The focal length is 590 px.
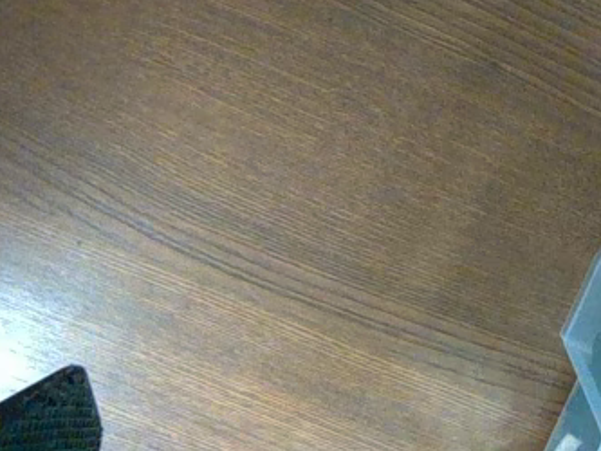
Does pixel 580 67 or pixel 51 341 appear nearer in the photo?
pixel 580 67

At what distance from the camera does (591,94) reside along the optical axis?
0.971 feet

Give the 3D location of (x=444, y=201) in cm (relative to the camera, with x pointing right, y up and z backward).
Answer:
(8.1, 1.4, -32.0)

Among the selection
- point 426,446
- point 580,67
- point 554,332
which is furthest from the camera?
point 426,446

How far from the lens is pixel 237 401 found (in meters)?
0.364

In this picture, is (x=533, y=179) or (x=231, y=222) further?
(x=231, y=222)

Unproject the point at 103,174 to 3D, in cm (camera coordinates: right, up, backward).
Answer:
(-10.8, 2.9, -34.6)

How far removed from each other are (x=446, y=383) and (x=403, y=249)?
0.085 meters

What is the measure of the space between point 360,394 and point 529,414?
10.2 centimetres

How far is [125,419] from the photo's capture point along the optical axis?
0.377 meters

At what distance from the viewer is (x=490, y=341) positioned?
333 mm

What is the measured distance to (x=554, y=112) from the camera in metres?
0.301

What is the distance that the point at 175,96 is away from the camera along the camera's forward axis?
1.085 feet

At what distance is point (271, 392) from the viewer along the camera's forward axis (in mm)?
360

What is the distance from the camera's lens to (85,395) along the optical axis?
0.101 metres

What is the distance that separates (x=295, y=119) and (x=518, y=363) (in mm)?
191

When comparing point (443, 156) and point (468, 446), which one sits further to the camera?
point (468, 446)

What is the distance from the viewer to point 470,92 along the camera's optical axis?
306 mm

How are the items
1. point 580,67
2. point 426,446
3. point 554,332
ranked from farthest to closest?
point 426,446, point 554,332, point 580,67

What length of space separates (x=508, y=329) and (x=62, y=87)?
28.5 centimetres

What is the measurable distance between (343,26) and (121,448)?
0.930ft

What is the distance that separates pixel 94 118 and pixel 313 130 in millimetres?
121

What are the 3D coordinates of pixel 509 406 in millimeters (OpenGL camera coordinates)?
(124, -108, -340)
